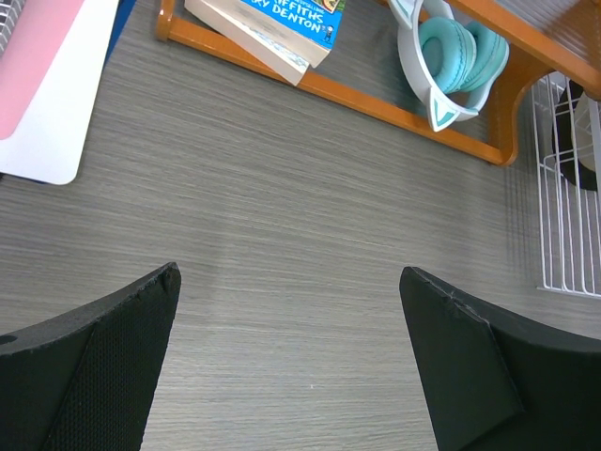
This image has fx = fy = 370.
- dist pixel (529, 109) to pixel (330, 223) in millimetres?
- Best guess: 461 mm.
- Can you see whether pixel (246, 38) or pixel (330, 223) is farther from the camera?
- Farther: pixel (330, 223)
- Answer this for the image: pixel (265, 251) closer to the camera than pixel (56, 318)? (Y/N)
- N.
